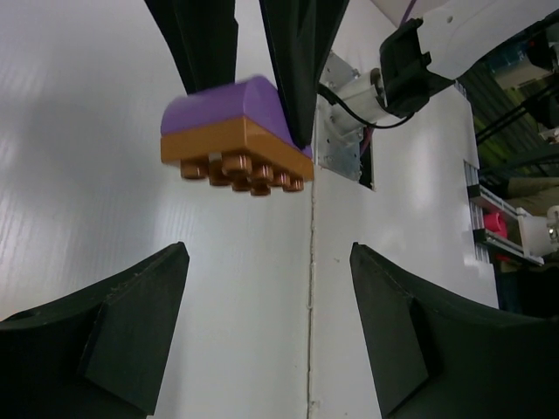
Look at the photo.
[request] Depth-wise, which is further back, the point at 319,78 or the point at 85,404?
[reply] The point at 319,78.
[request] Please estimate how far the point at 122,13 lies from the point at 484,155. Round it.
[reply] Around 3.47 m.
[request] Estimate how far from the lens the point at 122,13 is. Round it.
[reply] Around 0.32 m.
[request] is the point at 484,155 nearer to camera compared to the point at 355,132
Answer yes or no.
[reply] No.
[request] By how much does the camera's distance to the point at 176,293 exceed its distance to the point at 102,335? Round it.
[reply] Around 0.06 m.
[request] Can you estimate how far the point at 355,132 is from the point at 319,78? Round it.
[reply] Around 0.38 m.
